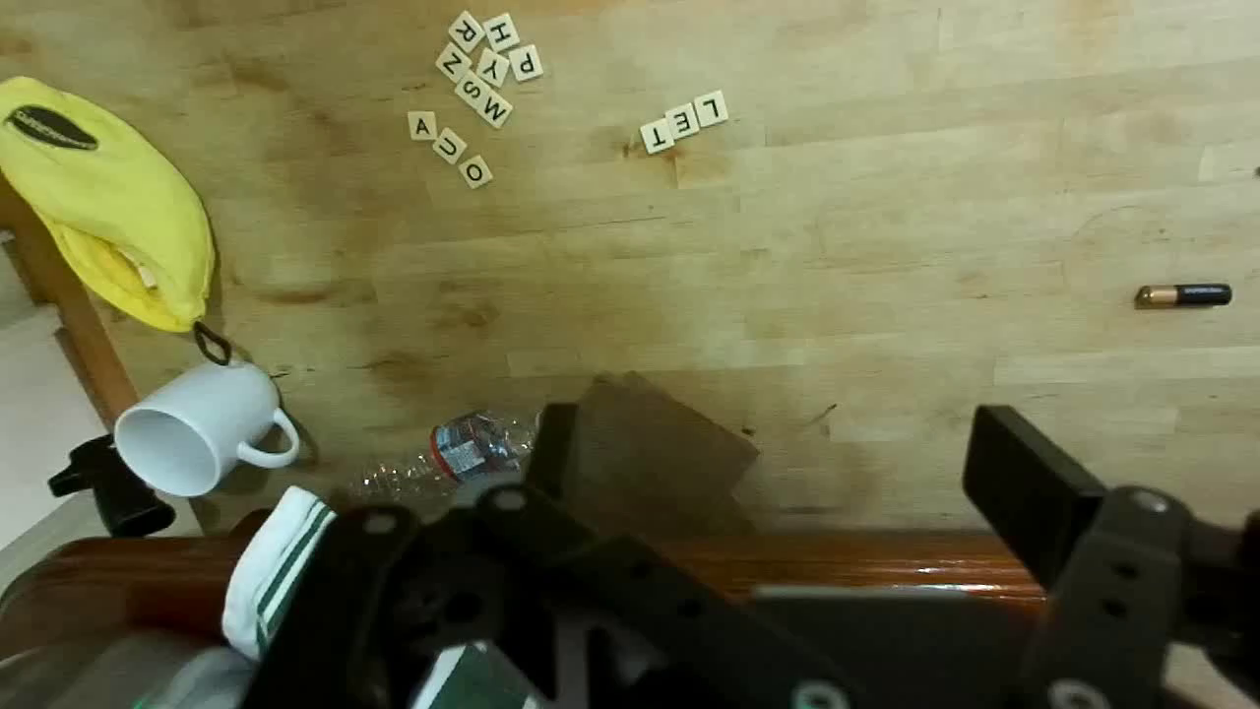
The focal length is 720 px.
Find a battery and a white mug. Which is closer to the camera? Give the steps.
Battery: at (1182, 295), depth ≈ 47.7 cm
White mug: at (202, 428), depth ≈ 55.3 cm
Depths: 47.7 < 55.3
Answer: battery
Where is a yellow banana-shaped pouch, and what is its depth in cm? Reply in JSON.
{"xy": [118, 207], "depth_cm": 51.8}
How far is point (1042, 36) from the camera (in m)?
0.42
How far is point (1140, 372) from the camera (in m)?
0.51
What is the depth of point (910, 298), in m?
0.51
